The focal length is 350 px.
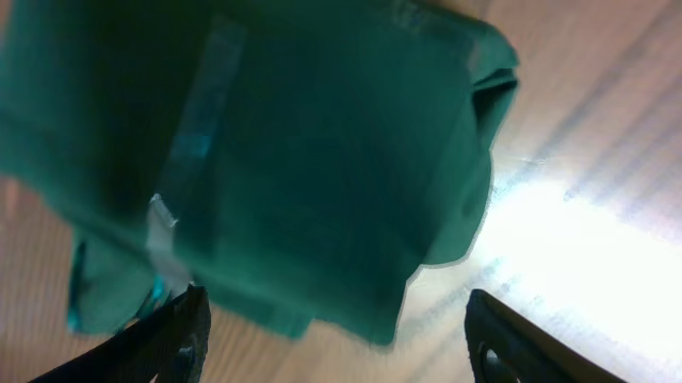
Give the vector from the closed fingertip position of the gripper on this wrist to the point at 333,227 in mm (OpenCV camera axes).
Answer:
(-1, -22, 22)

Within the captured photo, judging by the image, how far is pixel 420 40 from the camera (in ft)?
0.36

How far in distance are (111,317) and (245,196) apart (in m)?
0.14

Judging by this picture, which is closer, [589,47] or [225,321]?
[589,47]

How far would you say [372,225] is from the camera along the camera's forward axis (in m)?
0.12

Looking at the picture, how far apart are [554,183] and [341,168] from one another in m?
0.10

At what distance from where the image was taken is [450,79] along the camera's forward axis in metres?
0.11

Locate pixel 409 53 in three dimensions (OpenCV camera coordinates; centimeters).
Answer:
(2.3, -4.3, 11.0)

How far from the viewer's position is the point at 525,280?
6.55 inches

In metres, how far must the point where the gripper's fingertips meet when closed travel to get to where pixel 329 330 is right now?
0.10

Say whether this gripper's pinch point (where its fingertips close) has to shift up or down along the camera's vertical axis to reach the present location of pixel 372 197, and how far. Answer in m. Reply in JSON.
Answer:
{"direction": "up", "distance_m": 0.032}

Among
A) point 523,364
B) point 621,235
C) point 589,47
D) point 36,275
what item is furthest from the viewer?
point 36,275

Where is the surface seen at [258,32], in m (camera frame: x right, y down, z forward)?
(-0.026, -0.051, 0.111)

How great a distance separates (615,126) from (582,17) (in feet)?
0.15

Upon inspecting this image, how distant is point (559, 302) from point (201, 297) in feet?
0.55

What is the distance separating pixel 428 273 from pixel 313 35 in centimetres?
12.0

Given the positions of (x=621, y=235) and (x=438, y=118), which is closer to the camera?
(x=438, y=118)

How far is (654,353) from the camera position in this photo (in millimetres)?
175

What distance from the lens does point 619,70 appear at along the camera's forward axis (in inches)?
5.29

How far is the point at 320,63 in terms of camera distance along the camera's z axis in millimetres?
111

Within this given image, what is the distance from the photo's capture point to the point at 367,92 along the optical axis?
0.366 ft

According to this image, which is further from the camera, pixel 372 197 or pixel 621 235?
pixel 621 235

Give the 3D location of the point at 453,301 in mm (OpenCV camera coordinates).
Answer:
(58, 56, 173)

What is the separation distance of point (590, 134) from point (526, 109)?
0.097 feet

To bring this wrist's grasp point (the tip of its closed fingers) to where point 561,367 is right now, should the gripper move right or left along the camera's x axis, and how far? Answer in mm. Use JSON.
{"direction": "right", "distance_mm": 37}

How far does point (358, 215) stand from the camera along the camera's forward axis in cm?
11.7

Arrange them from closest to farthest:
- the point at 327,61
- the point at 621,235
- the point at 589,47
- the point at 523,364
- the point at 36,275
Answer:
the point at 523,364 → the point at 327,61 → the point at 589,47 → the point at 621,235 → the point at 36,275
